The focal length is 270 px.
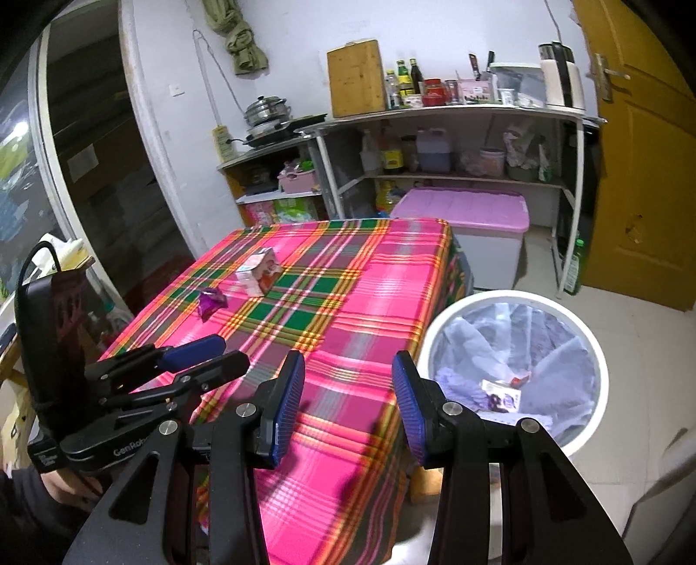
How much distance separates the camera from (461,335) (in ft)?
1.098

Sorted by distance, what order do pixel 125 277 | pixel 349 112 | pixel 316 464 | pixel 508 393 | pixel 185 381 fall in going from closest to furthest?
pixel 185 381
pixel 316 464
pixel 508 393
pixel 349 112
pixel 125 277

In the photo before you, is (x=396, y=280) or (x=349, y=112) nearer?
(x=396, y=280)

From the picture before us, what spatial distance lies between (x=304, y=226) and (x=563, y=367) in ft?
1.905

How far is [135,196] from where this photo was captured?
2.317 meters

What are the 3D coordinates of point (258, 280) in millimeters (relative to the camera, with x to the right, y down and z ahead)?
(-138, -18, 402)

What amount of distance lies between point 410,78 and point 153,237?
3217 mm

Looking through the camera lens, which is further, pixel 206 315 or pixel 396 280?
pixel 206 315

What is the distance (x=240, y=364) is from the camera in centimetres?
16.7

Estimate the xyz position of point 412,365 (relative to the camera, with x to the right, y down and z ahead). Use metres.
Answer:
(0.028, 0.031, 0.107)

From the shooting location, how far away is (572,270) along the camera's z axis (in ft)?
2.542

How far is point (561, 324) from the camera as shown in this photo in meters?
0.278

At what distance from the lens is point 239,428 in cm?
6.9

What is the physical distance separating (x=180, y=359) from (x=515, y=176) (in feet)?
4.093

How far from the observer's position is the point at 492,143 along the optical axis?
3.273 feet

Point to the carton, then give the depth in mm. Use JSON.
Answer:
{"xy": [260, 278], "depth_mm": 408}

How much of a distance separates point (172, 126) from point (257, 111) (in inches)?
20.99

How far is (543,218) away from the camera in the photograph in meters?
1.090
